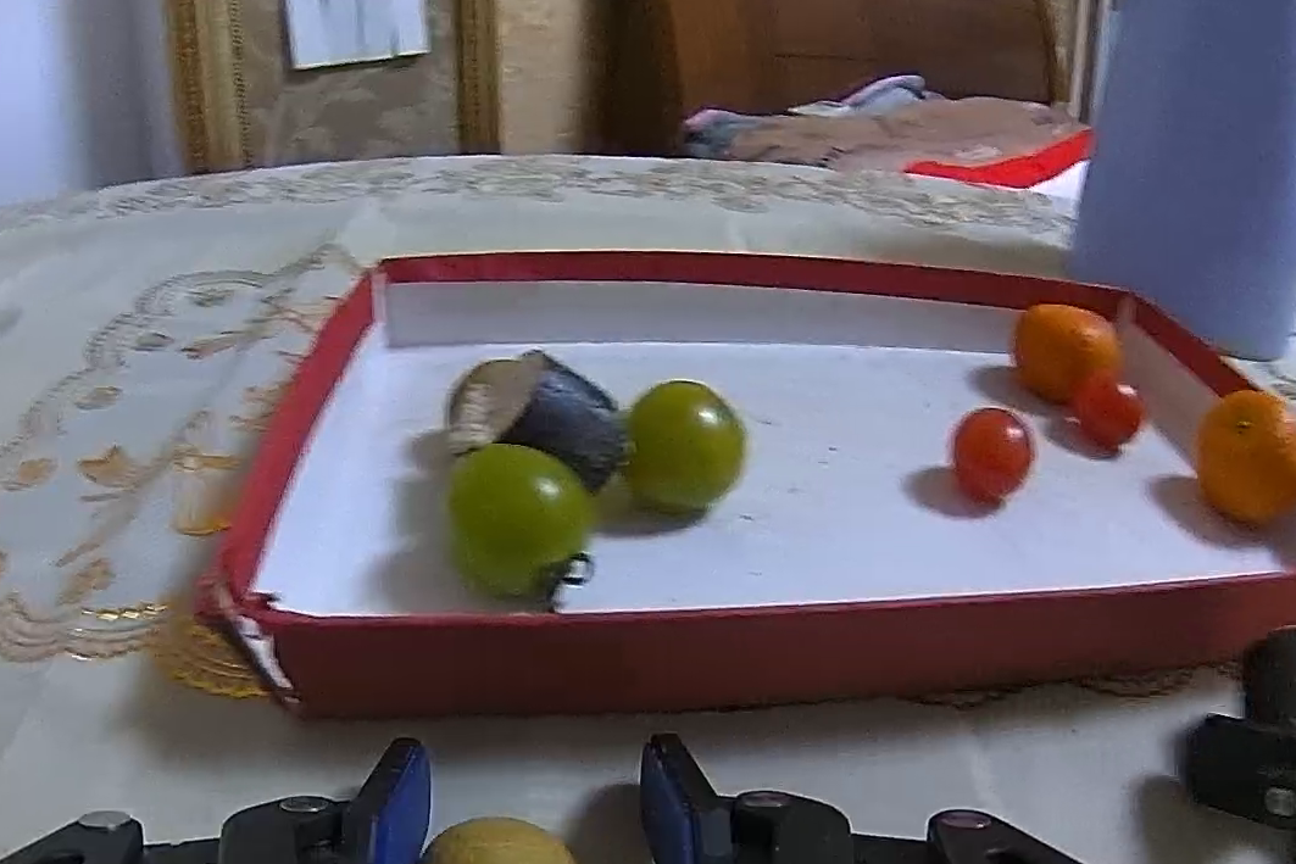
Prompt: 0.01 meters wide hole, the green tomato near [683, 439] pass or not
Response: No.

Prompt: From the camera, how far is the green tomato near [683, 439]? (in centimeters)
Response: 22.8

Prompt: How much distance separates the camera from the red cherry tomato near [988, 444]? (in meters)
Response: 0.236

